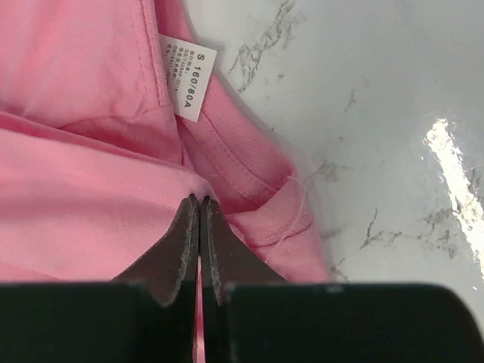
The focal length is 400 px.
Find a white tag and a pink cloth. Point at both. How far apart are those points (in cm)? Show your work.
White tag: at (186, 60), depth ≈ 17.0 cm
Pink cloth: at (54, 165), depth ≈ 18.2 cm
Difference in the image plane ≈ 7.5 cm
Depth difference = 18.2 − 17.0 = 1.2 cm
Straight-line distance = √(difference in the image plane² + depth difference²) = √(7.5² + 1.2²) = 7.6 cm
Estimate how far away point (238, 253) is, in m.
0.095
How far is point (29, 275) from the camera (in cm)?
20.4
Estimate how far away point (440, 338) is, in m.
0.031
